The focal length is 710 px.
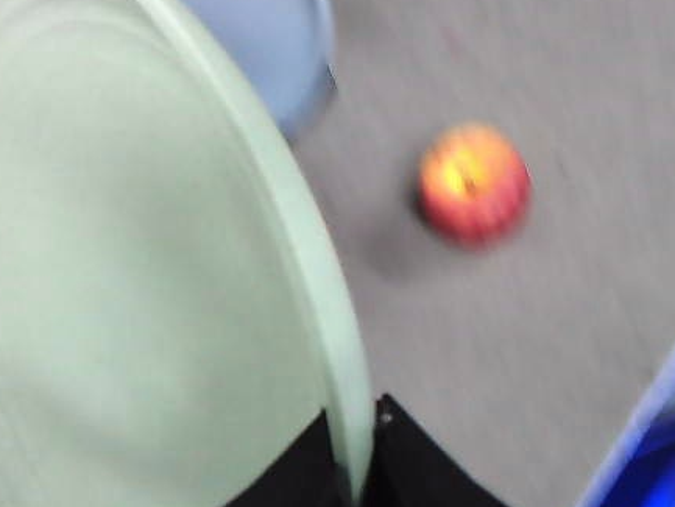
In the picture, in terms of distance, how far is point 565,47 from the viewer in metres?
0.547

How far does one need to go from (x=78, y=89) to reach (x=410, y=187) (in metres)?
0.379

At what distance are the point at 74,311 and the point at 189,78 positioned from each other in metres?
0.082

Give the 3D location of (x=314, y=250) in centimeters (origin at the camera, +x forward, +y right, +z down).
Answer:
(10.5, -0.3, 0.0)

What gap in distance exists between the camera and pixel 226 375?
6.49 inches

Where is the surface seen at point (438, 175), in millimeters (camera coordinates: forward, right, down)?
(483, 69, -53)

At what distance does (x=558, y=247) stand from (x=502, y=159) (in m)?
0.074

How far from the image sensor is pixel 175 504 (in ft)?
0.601

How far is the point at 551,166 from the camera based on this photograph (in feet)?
1.684

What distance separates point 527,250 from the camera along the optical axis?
492 millimetres

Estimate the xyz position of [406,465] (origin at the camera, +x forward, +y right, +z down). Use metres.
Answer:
(0.099, 0.010, 0.030)

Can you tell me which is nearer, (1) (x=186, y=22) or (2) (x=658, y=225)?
(1) (x=186, y=22)

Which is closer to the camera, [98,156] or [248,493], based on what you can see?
[248,493]

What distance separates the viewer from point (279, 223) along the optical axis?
0.102 m

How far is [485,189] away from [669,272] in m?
0.134

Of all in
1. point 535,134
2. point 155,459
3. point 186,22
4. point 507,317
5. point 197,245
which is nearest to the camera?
point 186,22

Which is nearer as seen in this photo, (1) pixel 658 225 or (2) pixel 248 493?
(2) pixel 248 493

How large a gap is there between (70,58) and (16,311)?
7.9cm

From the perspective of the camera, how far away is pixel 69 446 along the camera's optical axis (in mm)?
203

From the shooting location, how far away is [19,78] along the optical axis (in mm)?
178

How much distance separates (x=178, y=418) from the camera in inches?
7.09

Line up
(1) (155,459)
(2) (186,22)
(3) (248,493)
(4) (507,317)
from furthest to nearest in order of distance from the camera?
(4) (507,317) → (1) (155,459) → (2) (186,22) → (3) (248,493)

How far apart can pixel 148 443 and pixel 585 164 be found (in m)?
0.409
